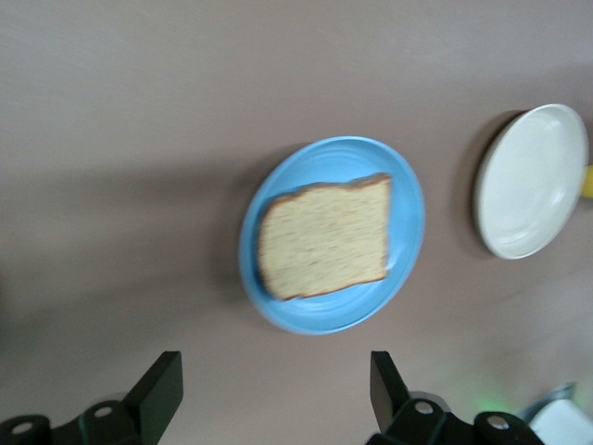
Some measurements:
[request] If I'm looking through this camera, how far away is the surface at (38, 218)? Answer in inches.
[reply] ~10.1 inches.
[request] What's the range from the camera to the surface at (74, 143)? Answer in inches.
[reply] ~10.0 inches.
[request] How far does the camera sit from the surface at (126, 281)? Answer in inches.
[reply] ~11.7 inches.
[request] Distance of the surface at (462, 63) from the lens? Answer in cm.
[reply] ~38.5 centimetres.
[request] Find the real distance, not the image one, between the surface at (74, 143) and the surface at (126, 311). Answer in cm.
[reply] ~14.2 centimetres.
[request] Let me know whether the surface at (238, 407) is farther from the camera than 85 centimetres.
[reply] Nope.
